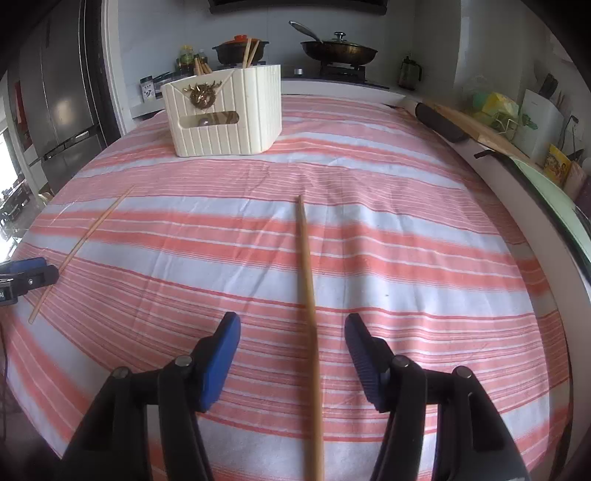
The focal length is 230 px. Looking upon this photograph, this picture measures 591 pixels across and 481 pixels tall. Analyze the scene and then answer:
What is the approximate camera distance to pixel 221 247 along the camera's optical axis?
0.179m

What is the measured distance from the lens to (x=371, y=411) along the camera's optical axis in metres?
0.097

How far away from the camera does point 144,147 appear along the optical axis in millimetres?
352

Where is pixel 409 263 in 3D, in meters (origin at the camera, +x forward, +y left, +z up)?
(0.166, -0.095, -0.006)

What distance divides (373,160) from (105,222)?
0.361 meters

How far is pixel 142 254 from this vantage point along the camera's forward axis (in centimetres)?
17.3

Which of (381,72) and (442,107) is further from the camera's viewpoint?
(381,72)

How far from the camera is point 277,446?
87 mm

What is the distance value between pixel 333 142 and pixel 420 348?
304 mm

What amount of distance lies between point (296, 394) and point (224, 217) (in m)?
0.161

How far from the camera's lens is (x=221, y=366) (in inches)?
3.24

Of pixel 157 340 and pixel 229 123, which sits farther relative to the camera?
pixel 229 123

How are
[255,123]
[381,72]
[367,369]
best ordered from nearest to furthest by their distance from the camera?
[367,369] → [255,123] → [381,72]

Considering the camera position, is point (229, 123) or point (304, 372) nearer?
point (304, 372)

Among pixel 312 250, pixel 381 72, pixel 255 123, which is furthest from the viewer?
pixel 381 72

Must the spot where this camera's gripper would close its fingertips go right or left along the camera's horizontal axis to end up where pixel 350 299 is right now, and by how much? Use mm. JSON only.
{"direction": "right", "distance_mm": 38}

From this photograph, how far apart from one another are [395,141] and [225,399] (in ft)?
1.405

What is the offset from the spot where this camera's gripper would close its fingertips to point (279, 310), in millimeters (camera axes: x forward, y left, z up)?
(14, 9, 1)

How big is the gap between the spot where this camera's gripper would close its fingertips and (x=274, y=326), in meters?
0.016

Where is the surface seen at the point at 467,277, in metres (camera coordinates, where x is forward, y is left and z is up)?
(0.156, -0.155, -0.020)

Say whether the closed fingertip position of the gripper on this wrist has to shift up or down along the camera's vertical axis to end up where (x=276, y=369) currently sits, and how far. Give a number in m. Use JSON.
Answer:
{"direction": "down", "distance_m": 0.028}

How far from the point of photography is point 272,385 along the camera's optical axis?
0.111 metres

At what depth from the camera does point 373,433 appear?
0.088 meters

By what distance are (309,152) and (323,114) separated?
22.9 cm

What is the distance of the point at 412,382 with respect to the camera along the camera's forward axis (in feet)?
0.199

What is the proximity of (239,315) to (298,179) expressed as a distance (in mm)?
167

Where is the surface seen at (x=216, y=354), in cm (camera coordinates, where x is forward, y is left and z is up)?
(7.9, 2.9, -3.8)
